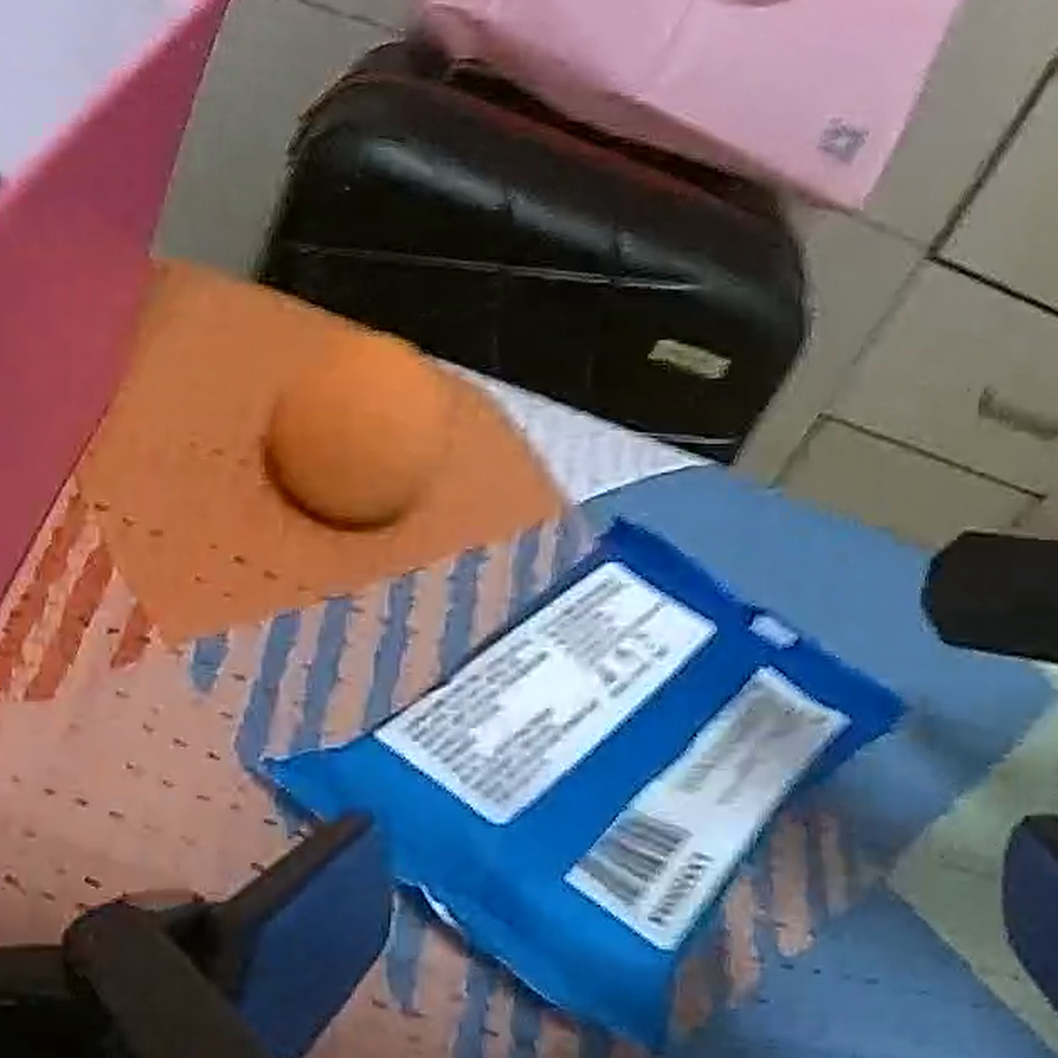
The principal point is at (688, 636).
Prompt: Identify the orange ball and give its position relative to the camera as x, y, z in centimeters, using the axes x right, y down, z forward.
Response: (-7.2, -2.5, 26.9)

